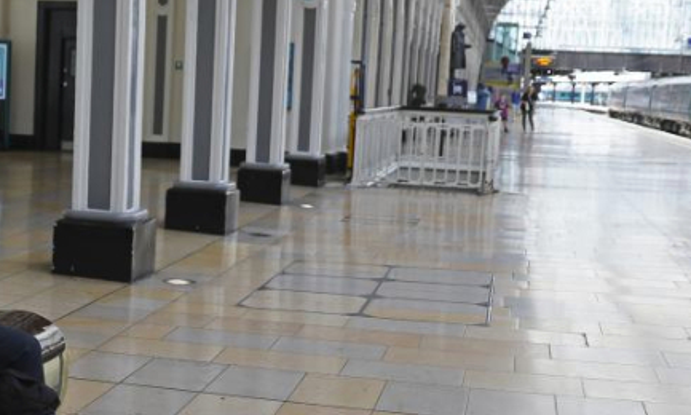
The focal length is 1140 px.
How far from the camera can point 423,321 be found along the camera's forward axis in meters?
7.27

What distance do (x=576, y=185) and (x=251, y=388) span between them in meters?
13.7

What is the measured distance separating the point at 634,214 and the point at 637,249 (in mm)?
3319

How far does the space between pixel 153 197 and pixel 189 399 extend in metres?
8.54

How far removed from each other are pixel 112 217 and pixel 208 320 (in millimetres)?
1517

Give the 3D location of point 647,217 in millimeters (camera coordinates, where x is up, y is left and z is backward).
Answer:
(-126, -3638, -14027)

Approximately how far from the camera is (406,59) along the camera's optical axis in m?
29.6

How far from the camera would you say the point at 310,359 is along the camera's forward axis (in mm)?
6054

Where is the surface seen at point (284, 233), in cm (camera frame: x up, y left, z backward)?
(-26, 59, -1105)

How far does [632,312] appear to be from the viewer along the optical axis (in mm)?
7907

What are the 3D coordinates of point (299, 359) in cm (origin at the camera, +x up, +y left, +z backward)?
(-81, 25, -603)

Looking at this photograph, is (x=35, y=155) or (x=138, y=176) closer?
(x=138, y=176)

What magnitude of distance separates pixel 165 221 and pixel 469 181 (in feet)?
22.9

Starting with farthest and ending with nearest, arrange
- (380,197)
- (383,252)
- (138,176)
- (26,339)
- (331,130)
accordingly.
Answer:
1. (331,130)
2. (380,197)
3. (383,252)
4. (138,176)
5. (26,339)

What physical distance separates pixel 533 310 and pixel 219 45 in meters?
4.19

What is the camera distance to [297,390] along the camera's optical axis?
541cm

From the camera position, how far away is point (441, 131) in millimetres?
16842

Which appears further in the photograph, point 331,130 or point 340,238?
point 331,130

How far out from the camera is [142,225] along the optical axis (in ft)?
26.7

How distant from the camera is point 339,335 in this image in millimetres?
6696

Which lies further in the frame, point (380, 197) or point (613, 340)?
point (380, 197)

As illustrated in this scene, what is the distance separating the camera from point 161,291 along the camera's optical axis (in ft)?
25.4

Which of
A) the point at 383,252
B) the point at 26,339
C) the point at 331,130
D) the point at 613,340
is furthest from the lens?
the point at 331,130
